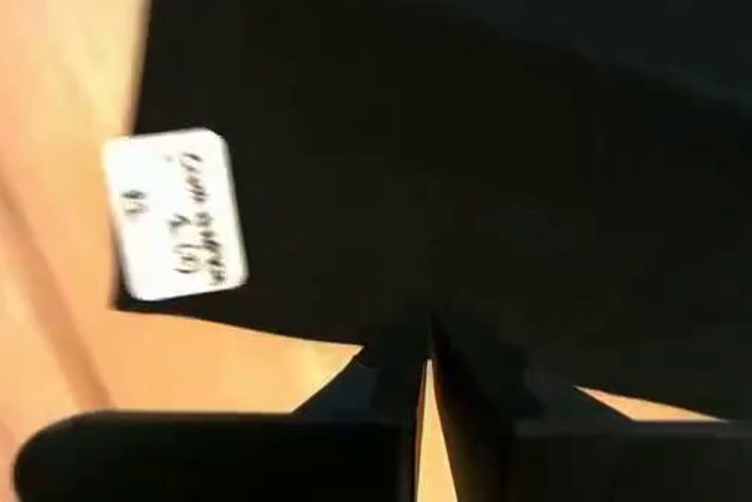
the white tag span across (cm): 4
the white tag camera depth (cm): 15
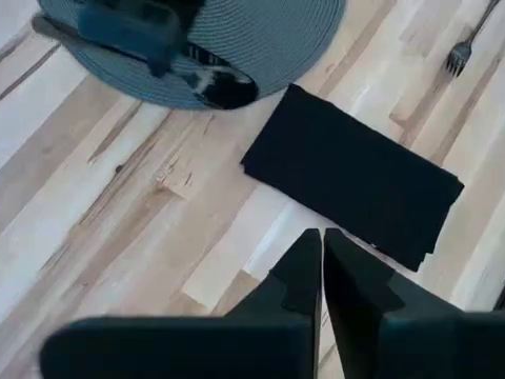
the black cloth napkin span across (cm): 12
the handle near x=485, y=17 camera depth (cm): 46
